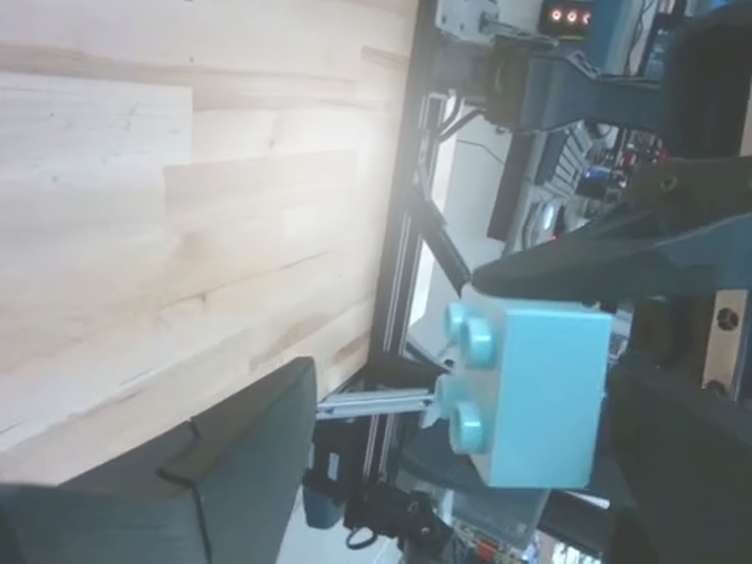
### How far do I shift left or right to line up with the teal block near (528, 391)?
1.0 centimetres to the right

